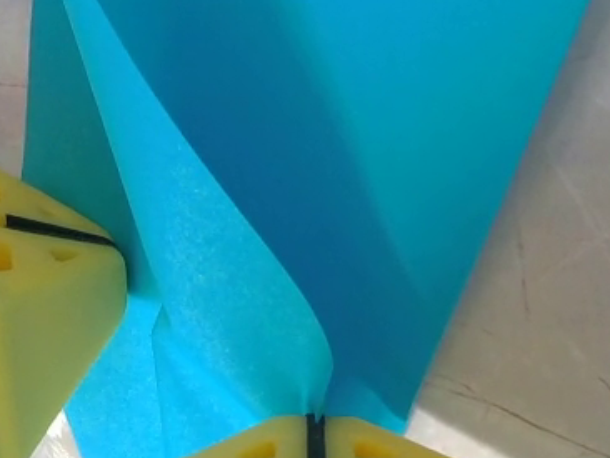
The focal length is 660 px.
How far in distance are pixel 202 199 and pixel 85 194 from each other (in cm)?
4.6

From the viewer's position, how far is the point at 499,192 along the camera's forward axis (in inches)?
3.21

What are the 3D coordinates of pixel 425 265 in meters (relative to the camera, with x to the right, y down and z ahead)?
(0.016, 0.005, 0.087)

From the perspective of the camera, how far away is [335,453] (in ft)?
0.258

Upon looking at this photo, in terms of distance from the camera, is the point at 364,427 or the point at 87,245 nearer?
the point at 364,427

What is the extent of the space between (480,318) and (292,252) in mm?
28

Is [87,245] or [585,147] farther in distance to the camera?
[87,245]

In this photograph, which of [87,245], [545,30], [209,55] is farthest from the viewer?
[87,245]

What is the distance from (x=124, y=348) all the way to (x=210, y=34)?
0.232 feet

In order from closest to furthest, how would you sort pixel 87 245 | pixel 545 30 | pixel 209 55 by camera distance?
pixel 545 30
pixel 209 55
pixel 87 245

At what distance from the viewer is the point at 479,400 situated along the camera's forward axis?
0.095 meters

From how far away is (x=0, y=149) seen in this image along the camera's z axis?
14.0 centimetres

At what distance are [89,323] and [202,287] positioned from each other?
29 mm

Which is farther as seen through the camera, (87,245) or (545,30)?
(87,245)

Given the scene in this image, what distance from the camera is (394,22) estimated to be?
77 millimetres

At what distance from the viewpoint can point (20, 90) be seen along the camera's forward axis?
5.10 inches

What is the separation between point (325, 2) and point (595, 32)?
0.104 ft

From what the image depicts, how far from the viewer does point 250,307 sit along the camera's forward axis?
95 mm

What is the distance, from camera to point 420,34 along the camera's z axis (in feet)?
0.251

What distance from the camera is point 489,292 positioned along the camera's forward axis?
0.290 feet

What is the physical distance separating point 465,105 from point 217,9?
0.037 meters

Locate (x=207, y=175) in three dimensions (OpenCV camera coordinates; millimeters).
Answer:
(-14, -7, 91)

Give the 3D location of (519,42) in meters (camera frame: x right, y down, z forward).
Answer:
(0.024, -0.021, 0.073)
